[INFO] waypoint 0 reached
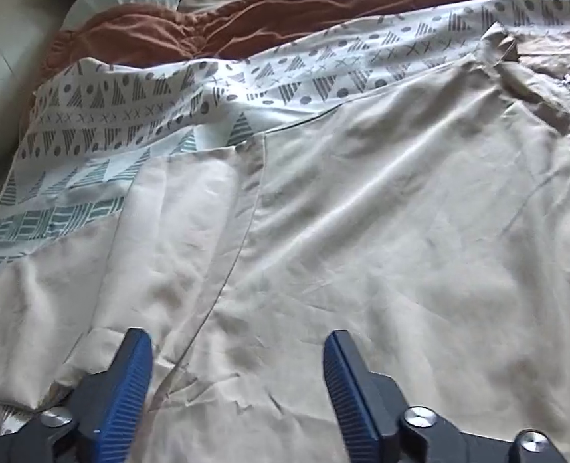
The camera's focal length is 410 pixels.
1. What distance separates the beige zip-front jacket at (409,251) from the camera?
I'd say 25.0 cm.
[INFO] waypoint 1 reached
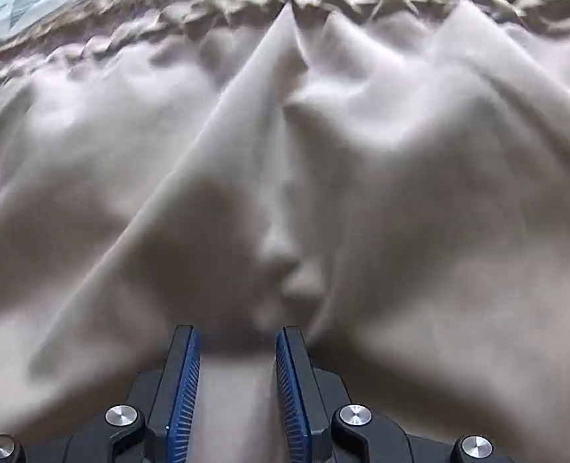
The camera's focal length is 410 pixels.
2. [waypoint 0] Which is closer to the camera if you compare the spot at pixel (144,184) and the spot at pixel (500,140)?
It looks like the spot at pixel (500,140) is nearer.
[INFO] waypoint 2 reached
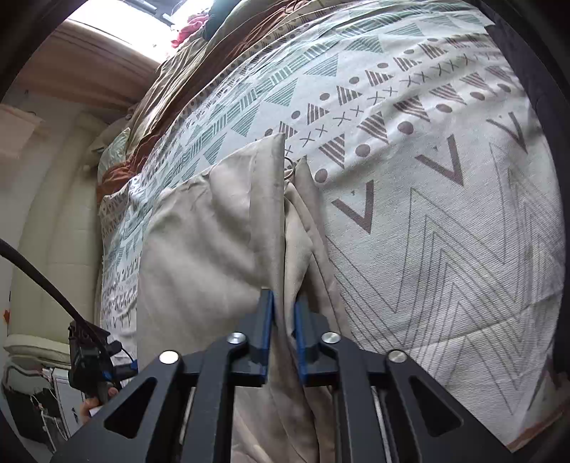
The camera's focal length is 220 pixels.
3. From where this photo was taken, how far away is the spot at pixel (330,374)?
6.6 cm, roughly.
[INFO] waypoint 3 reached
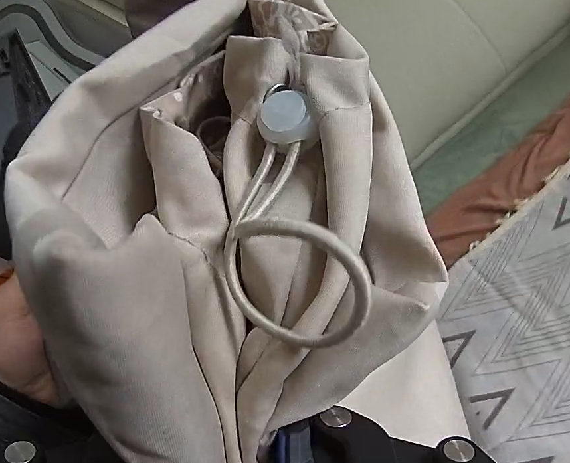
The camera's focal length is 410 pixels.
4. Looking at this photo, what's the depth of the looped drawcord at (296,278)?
Its depth is about 9.8 cm.
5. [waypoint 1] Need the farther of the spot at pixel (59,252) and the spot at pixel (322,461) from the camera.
Looks like the spot at pixel (59,252).
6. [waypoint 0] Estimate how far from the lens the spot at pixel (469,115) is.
31.1 cm.
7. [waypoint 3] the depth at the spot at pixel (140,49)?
Roughly 9.2 cm from the viewpoint.
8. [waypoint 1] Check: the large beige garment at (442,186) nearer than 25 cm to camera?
Yes.
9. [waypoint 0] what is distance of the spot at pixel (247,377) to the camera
Close to 22.1 cm.
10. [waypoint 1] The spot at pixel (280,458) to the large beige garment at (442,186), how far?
Looks like 8.7 cm.
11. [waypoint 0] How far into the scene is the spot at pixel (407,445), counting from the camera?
I'd say 7.4 cm.
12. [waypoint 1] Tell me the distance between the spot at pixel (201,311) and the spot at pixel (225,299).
About 0.8 cm apart.
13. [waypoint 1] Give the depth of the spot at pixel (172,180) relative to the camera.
I'd say 12.8 cm.
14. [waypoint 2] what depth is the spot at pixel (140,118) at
104.6 cm or so.
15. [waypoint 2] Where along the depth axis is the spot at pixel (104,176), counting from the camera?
About 103.3 cm from the camera.
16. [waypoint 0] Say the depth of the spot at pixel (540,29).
Maybe 37.0 cm.
